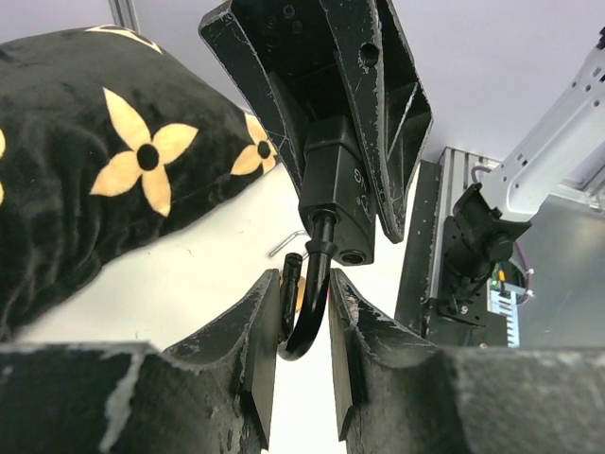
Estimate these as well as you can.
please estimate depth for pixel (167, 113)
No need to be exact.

Approx. 50 centimetres.

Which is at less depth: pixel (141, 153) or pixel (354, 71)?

Pixel (354, 71).

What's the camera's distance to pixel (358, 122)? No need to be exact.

Approx. 16 centimetres.

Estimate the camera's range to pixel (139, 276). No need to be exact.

Approx. 51 centimetres.

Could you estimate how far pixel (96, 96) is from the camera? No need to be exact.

Approx. 45 centimetres.

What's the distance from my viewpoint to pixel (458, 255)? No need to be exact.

Approx. 54 centimetres.

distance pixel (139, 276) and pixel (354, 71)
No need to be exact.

Approx. 46 centimetres.

